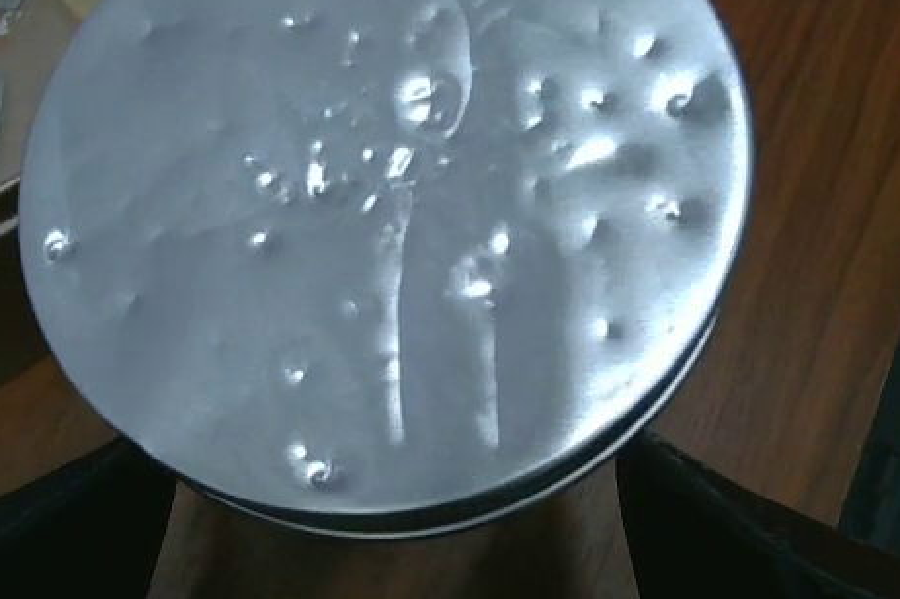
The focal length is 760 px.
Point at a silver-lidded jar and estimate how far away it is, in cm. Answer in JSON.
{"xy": [387, 184], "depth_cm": 8.3}
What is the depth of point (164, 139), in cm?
8.8
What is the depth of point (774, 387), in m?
0.189
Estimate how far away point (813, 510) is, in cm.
18.0
